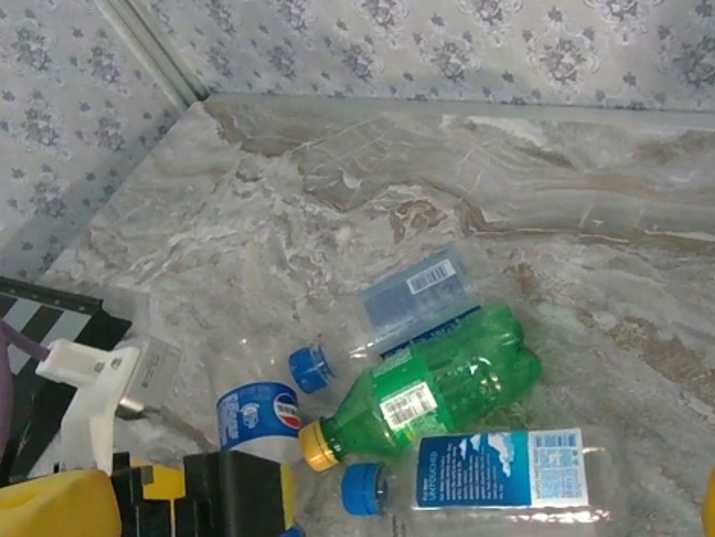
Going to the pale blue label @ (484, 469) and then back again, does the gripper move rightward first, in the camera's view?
Yes.
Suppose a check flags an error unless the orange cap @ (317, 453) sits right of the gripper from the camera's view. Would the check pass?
No.
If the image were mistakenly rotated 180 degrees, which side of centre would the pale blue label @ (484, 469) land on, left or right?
Left.
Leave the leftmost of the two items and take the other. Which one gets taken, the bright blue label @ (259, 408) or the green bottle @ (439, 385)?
The green bottle.
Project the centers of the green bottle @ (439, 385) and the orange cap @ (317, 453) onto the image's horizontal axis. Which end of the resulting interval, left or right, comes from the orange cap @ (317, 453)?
Left.
